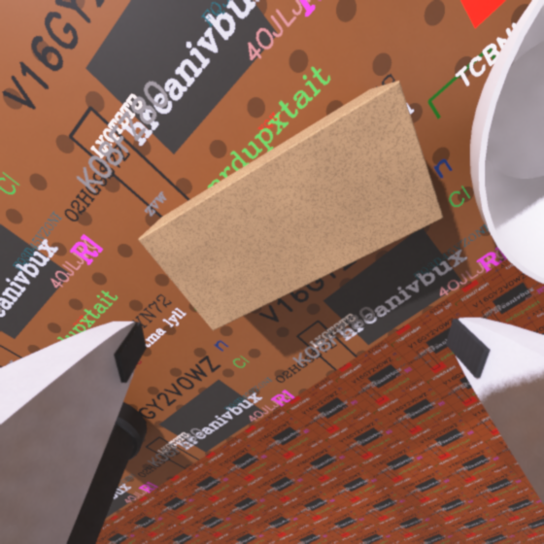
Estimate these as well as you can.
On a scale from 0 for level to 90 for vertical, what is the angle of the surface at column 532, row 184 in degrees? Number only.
53
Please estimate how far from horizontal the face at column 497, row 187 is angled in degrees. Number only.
55
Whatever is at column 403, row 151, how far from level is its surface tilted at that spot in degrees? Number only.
0
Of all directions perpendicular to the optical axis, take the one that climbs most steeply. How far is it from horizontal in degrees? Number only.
27
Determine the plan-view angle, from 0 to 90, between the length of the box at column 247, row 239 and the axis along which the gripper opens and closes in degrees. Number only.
30
